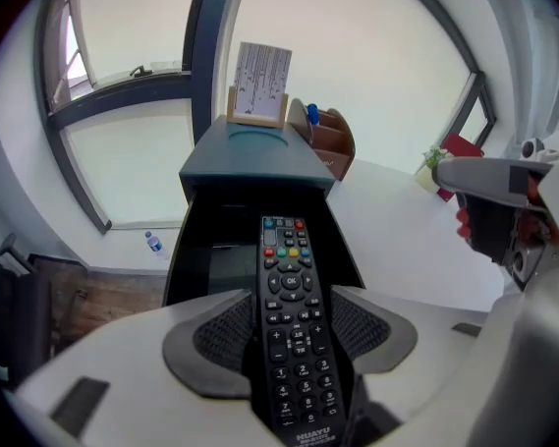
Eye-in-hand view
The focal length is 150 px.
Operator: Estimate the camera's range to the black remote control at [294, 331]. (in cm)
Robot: About 7.9 centimeters from the camera.
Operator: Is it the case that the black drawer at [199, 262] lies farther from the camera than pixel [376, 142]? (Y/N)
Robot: N
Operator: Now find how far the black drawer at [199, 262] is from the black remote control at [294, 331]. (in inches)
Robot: Just about 4.0 inches.
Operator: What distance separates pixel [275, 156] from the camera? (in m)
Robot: Somewhere near 0.153 meters.
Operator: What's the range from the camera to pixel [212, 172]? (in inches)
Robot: Roughly 4.5 inches.
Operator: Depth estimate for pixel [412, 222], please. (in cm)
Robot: Close to 24.4 centimeters.
